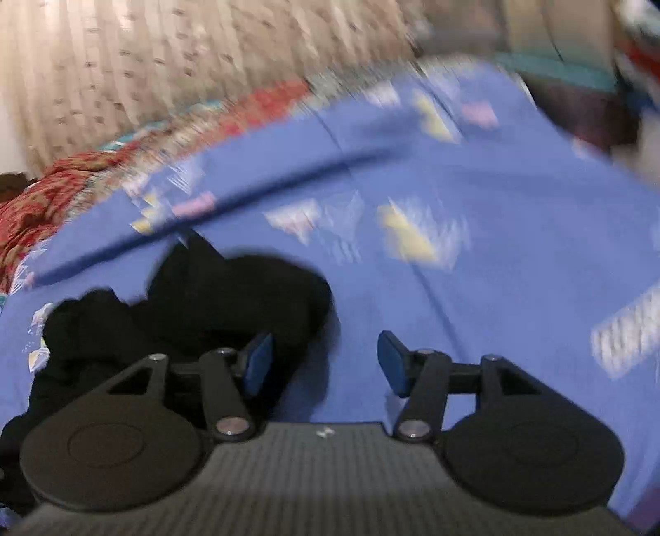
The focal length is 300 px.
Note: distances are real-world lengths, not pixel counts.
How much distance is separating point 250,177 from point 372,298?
1.232 feet

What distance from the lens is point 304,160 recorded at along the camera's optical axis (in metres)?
0.53

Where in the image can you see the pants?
[186,313]

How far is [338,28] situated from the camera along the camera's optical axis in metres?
1.02

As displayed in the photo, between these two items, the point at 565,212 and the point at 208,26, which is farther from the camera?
the point at 208,26

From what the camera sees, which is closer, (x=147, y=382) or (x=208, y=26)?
(x=147, y=382)

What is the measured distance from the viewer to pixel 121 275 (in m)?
0.46

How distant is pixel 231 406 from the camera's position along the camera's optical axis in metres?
0.06

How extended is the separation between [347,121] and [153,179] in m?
0.44

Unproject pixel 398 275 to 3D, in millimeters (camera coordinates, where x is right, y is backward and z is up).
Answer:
(67, -271, -9)

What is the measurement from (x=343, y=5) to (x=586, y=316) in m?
1.38

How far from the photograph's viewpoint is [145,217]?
1.806ft

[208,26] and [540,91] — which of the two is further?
[208,26]

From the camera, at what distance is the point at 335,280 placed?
29.1cm

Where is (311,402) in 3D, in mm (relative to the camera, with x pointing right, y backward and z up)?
(-8, -190, -90)

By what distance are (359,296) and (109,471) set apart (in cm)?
24.0

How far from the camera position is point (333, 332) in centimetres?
23.9

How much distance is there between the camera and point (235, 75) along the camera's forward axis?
109.1 cm
